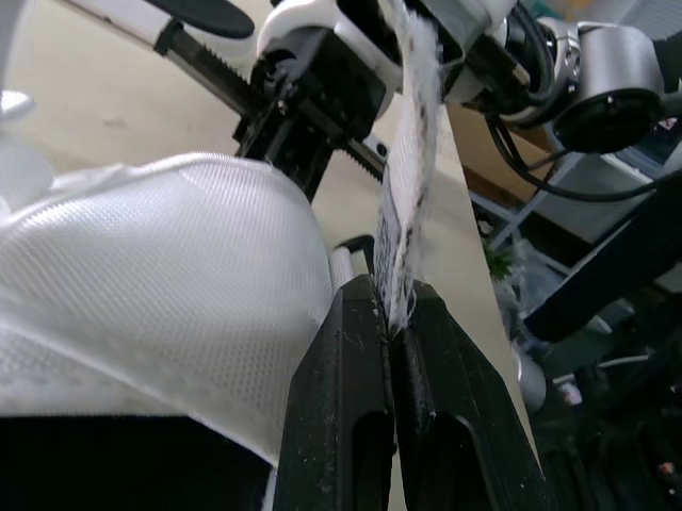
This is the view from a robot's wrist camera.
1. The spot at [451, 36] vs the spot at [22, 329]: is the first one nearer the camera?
No.
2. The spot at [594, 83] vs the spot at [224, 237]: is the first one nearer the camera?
No.
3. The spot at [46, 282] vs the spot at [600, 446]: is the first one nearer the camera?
Yes.
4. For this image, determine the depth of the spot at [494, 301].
About 263 mm.
